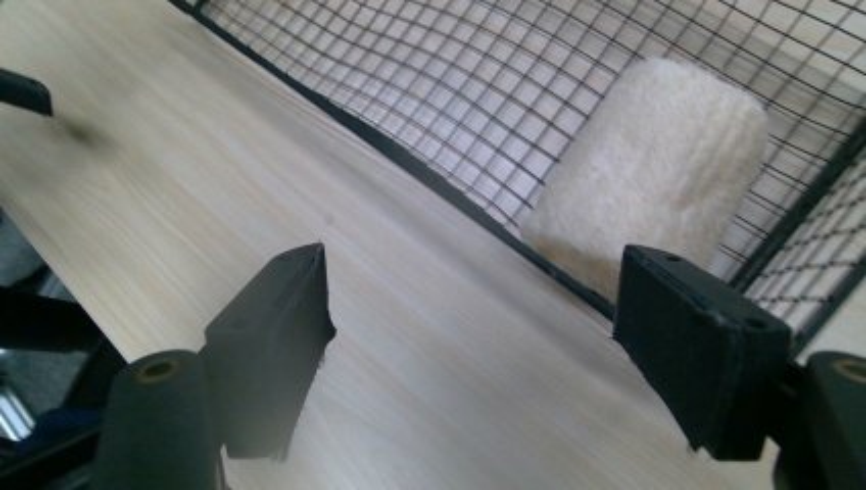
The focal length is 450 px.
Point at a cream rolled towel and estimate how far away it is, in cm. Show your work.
Location: (656, 172)
Endpoints: (588, 286), (716, 80)
Apparent span = sqrt((716 - 588)^2 + (286 - 80)^2) = 243 px
Real span ≈ 8.2 cm
Distance from the camera = focal length * real span / apparent span = 450 * 8.2 / 243 = 15.2 cm
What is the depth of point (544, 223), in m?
0.157
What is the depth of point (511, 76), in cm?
23.4
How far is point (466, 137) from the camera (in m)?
0.235
